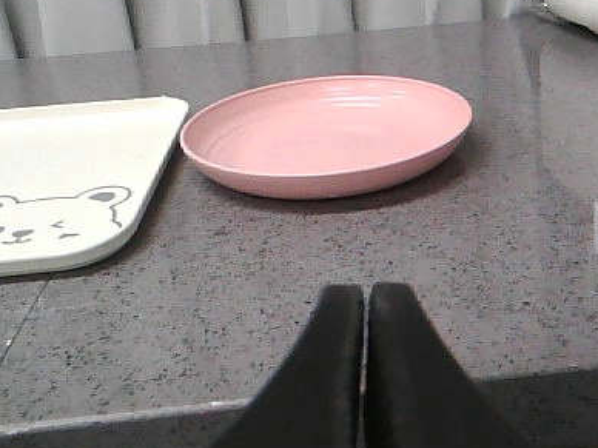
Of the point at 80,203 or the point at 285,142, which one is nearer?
the point at 80,203

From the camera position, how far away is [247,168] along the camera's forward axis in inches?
20.03

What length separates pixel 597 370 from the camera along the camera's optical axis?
0.307 m

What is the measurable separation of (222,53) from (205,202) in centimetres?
41.1

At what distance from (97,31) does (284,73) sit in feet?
0.883

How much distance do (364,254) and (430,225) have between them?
4.6 cm

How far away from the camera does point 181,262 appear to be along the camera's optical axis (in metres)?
0.418

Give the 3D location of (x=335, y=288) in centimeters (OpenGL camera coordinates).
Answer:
(0.5, -0.9, -11.3)

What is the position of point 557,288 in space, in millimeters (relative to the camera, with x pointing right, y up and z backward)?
(122, -31, -357)

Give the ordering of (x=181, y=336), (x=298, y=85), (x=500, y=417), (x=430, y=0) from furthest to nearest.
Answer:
(x=430, y=0), (x=298, y=85), (x=181, y=336), (x=500, y=417)

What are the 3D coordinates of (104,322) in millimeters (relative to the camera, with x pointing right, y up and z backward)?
(-90, -46, -375)

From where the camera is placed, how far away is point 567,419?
0.318 meters

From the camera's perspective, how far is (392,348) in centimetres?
9.6

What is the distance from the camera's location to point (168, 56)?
859mm

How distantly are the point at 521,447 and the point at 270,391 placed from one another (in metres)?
0.028

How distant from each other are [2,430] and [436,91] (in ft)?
1.193

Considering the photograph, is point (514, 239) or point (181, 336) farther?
point (514, 239)

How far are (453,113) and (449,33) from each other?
0.357 meters

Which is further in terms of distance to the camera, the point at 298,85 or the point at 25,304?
the point at 298,85

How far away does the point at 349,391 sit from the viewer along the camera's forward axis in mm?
87

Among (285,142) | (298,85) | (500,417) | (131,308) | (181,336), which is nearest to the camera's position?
(500,417)

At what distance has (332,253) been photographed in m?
0.410

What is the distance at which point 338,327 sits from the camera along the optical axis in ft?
0.332
